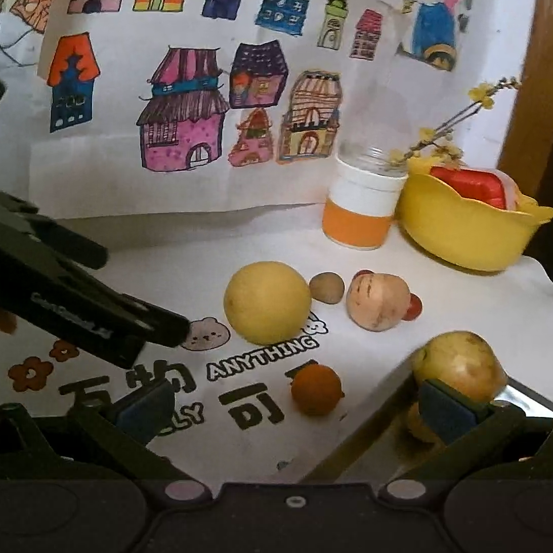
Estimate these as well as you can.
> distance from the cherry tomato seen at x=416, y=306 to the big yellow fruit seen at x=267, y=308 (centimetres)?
14.6
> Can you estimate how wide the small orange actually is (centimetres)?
3.1
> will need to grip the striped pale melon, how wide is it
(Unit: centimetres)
5.0
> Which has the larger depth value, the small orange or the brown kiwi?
brown kiwi
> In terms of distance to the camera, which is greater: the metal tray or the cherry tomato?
cherry tomato
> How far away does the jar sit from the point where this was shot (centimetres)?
39.0
